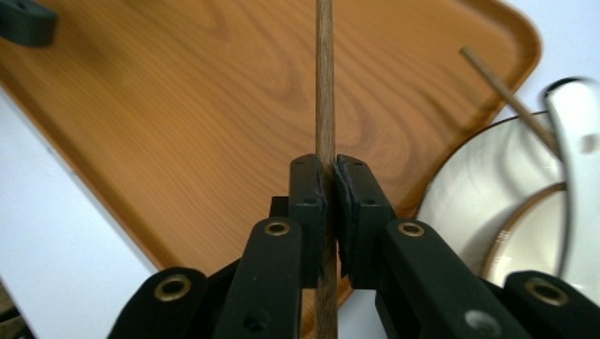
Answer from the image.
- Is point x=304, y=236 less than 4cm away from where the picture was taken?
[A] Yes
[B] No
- [B]
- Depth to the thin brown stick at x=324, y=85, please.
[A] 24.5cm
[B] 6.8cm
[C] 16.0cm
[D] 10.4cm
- [D]
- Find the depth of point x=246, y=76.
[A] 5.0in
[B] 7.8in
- [B]
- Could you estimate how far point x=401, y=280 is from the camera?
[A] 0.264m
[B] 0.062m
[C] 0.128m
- [B]
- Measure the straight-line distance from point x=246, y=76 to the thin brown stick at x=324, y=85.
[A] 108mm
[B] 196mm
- [A]
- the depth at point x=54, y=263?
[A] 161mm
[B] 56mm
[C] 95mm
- [A]
